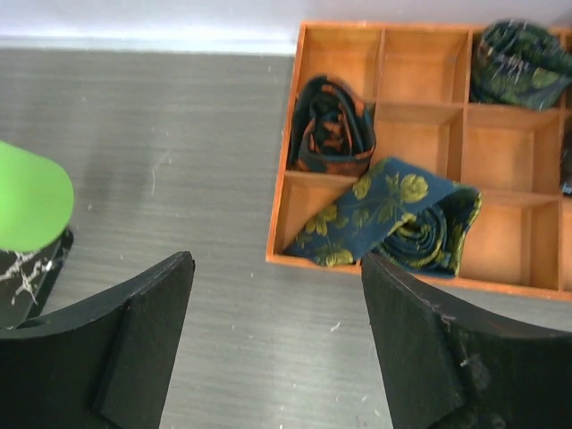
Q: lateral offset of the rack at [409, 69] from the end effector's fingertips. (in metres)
Roughly 0.148 m to the right.
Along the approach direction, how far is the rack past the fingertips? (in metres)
0.301 m.
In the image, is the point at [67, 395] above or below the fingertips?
In the image, the point at [67, 395] is below the fingertips.
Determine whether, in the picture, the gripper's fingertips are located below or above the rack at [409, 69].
In the picture, the gripper's fingertips are below the rack at [409, 69].
